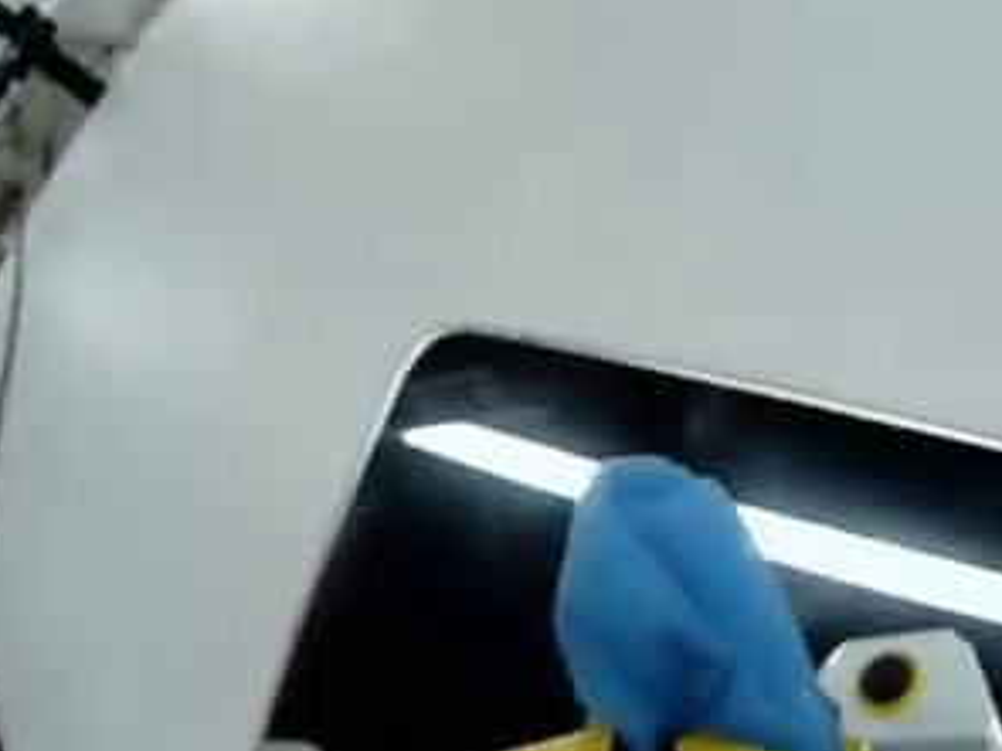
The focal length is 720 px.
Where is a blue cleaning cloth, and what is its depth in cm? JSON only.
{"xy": [684, 643], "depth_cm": 11.1}
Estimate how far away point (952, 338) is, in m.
0.14
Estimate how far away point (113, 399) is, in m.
0.27
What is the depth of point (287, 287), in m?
0.24
